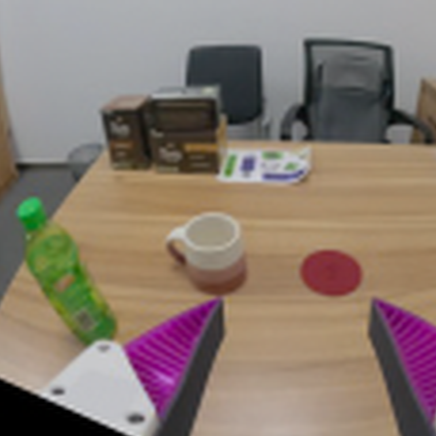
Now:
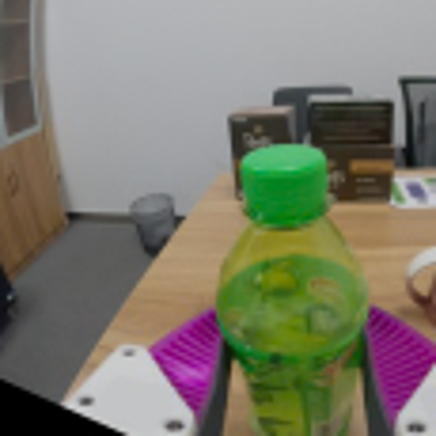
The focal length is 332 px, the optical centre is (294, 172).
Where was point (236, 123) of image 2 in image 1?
[106, 114]
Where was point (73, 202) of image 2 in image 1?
[22, 154]
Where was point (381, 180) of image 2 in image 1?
[209, 157]
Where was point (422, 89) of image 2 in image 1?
[326, 50]
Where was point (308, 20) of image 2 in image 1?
out of view
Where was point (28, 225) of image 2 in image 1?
out of view
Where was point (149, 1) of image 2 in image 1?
out of view
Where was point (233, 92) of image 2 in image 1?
[156, 49]
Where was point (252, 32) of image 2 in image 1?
out of view
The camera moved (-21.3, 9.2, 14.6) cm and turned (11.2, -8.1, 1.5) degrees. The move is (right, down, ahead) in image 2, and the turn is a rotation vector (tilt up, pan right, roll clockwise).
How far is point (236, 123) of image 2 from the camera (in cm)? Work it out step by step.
In image 1: (106, 114)
Lens distortion: too large to triangulate
Depth ≈ 51.6 cm
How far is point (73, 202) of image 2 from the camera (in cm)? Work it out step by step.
In image 1: (22, 154)
Lens distortion: too large to triangulate
Depth ≈ 201.6 cm
